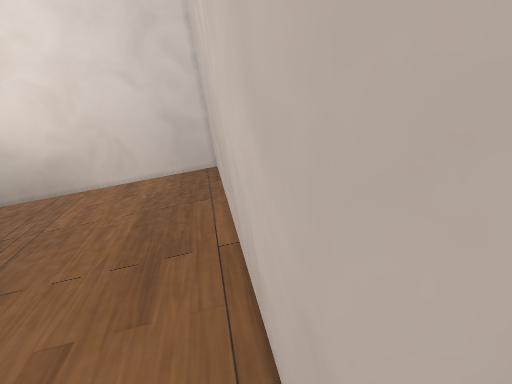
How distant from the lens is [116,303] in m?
1.186

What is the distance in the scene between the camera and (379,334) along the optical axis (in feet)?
0.502

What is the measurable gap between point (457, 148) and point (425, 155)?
1.3 centimetres

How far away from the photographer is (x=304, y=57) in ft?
0.584

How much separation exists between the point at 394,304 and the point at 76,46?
10.630 feet

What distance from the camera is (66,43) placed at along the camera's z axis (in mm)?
2598

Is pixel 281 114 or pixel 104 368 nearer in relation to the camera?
pixel 281 114

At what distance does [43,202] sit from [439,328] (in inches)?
133.37

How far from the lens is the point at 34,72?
2.618 meters

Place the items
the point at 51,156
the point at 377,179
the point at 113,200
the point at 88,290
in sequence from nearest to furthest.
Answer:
the point at 377,179
the point at 88,290
the point at 113,200
the point at 51,156

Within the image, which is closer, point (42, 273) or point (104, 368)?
point (104, 368)

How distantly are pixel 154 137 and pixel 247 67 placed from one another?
280.0cm

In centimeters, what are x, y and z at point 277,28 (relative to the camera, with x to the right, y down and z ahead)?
(1.5, -11.8, 21.8)

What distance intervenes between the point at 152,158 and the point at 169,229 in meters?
1.440

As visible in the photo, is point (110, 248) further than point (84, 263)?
Yes

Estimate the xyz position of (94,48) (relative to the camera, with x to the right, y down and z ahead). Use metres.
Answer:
(-1.413, -1.256, 2.646)

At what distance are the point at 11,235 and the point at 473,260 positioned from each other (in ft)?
8.807

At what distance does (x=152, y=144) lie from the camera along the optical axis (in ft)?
9.755

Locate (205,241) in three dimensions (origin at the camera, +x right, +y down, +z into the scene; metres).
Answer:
(-0.263, 0.258, 1.575)

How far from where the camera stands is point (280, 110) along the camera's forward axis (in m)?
0.254

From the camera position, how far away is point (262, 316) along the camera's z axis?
0.969 metres

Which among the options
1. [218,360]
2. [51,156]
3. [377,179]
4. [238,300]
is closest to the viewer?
[377,179]

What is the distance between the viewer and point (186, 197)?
2.319 m
